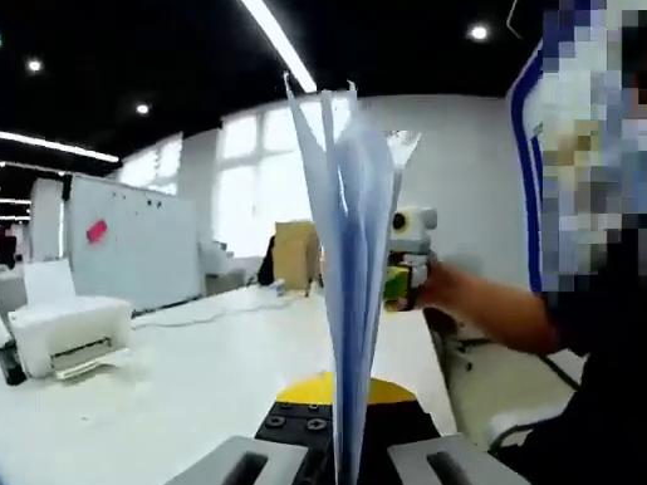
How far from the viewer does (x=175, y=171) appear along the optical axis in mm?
3148

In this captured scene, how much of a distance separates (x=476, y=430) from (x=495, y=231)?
1742 millimetres

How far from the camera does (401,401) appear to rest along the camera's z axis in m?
0.07

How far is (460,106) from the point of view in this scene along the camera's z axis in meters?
2.20

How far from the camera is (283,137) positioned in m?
2.72

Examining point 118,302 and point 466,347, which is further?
point 466,347

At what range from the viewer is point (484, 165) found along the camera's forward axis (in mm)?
2123

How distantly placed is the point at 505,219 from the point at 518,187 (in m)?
0.36

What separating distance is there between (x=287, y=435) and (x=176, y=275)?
1480mm

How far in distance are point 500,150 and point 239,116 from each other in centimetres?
296.8

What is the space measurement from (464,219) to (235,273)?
7.464 feet

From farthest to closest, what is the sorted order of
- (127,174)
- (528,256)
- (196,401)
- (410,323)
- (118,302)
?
(127,174) → (528,256) → (410,323) → (118,302) → (196,401)

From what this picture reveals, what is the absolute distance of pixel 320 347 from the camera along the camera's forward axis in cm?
70.7

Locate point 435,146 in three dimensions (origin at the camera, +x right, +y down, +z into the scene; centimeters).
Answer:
(106.0, -93.6, 227.3)

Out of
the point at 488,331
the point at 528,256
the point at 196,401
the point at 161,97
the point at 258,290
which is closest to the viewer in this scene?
the point at 488,331

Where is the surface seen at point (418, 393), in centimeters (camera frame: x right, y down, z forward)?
(17.7, 28.5, 41.7)

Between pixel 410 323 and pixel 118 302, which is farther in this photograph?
pixel 410 323

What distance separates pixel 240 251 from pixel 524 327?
278.3 centimetres

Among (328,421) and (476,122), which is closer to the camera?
(328,421)

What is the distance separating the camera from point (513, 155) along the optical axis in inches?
79.68

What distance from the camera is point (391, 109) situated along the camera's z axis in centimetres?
241.2

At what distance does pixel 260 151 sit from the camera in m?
2.79

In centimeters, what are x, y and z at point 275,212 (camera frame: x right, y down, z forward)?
(-49.4, -30.6, 270.7)
